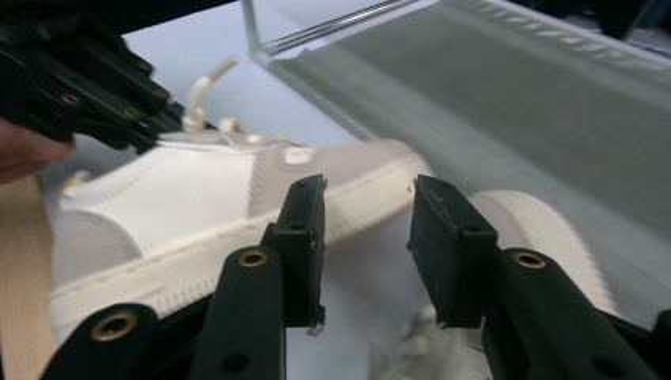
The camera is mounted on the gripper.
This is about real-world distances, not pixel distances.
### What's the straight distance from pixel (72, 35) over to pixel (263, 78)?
15.4 centimeters

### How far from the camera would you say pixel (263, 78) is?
30.6 centimeters

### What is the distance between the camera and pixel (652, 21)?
149.0 centimeters

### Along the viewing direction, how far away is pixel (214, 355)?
4.7 centimeters

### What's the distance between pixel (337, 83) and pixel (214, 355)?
27.2 centimeters

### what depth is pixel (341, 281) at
18.2 centimeters

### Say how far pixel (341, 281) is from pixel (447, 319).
10.8 centimeters

